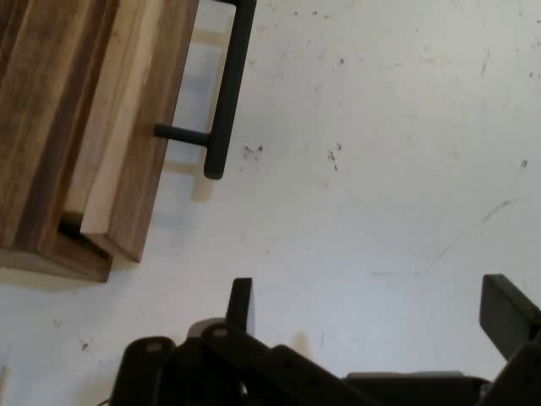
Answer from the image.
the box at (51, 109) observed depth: 305mm
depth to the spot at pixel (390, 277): 426mm
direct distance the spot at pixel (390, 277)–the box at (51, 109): 284mm
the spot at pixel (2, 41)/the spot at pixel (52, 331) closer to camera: the spot at pixel (2, 41)
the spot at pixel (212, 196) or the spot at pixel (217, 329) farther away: the spot at pixel (212, 196)
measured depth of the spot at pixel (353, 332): 412mm
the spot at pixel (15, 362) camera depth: 396mm
